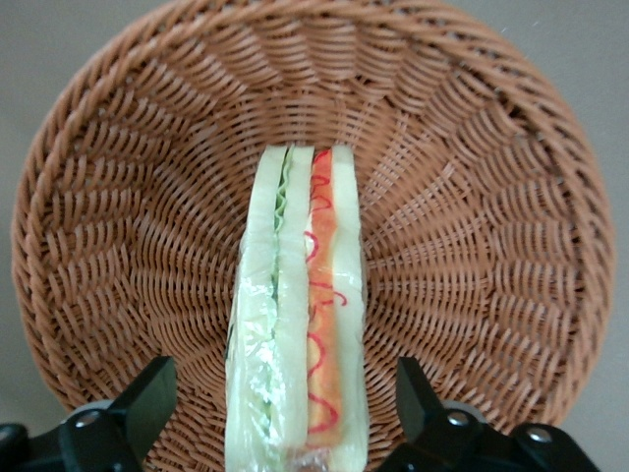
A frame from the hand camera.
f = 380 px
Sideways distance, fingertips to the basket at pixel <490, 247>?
11.2 cm to the right
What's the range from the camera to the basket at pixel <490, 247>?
21.8 cm
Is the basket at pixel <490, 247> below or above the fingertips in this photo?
above
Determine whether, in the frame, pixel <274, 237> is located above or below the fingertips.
above
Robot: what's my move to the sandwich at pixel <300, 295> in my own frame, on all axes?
0.5 cm to the right, 3.3 cm up, 0.9 cm back
